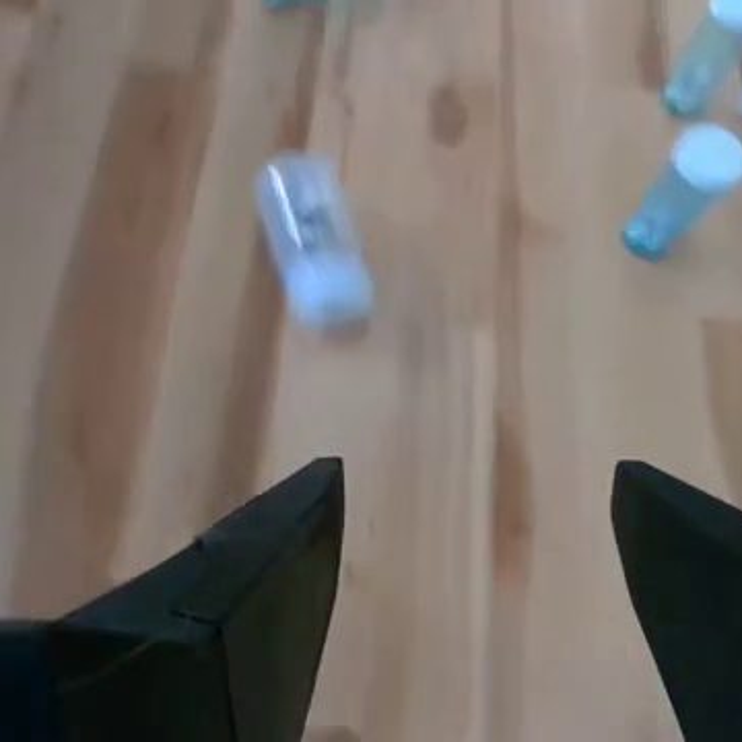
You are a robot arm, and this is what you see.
Tell me if the white cap @ [707, 155] is wider than 70 mm.
Answer: no
Tell me the distance between the camera and the white cap @ [707, 155]. Give it in millimetres. Leave out the unit.
Answer: 255
